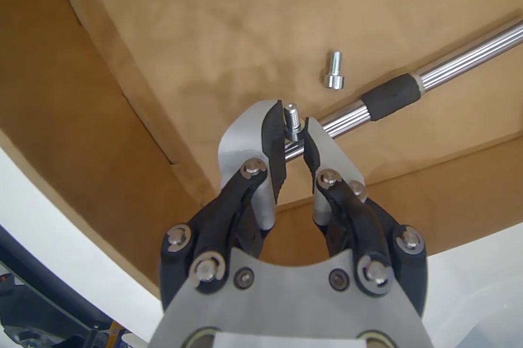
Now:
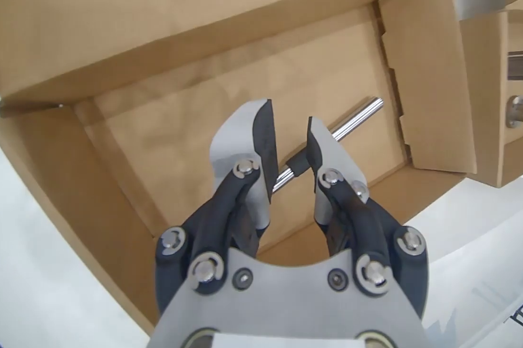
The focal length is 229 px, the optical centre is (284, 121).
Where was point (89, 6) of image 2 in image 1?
out of view
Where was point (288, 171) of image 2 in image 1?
[362, 109]
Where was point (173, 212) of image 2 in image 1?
[196, 138]
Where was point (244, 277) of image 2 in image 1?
on the gripper
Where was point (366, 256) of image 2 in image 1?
on the gripper
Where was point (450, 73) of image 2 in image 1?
out of view
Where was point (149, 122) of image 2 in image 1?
[159, 0]
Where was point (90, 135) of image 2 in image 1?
[78, 13]
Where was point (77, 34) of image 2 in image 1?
out of view
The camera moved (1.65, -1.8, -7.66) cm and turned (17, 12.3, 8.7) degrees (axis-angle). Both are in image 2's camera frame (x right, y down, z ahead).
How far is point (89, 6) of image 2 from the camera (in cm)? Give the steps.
Same point in image 1: out of view, so can't triangulate
Depth ≈ 11.8 cm
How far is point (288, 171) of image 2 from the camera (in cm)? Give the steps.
Same point in image 1: (362, 109)
Lens distortion: small
Without the rotation = (362, 109) rotated by (-17, -12.3, -8.7) degrees = (314, 169)
Disparity in x = 314 - 288 = 26 px
Pixels from centre = 314 - 284 = 30 px
Depth = (focal length × move right - pixels from centre × move ahead) / disparity = (229 × 1.65 - 30 × (-7.66)) / 26 = (377.85 - (-229.8)) / 26 = 607.65 / 26 = 23.4 cm
